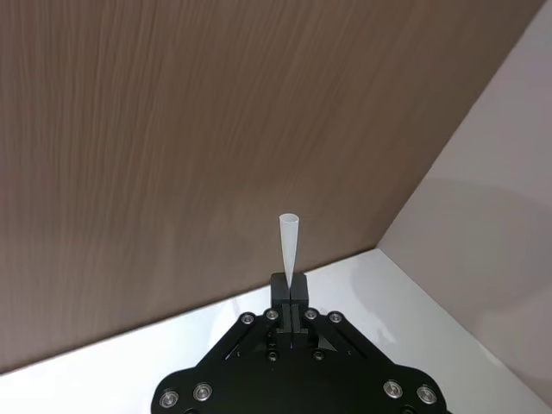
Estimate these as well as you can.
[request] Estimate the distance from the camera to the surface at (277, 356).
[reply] The distance from the camera to the surface at (277, 356) is 12.2 centimetres.
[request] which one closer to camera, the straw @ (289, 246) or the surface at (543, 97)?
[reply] Of the straw @ (289, 246) and the surface at (543, 97), the camera is closer to the straw @ (289, 246).
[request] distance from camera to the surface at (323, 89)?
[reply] The image puts the surface at (323, 89) at a depth of 32.6 centimetres.
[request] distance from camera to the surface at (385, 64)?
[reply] The distance between the lens and the surface at (385, 64) is 35.0 centimetres.
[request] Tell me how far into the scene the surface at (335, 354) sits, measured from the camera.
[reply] The surface at (335, 354) appears at a camera distance of 12.1 centimetres.
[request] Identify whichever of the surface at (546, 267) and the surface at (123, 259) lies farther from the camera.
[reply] As for the surface at (546, 267) and the surface at (123, 259), the farther away is the surface at (546, 267).
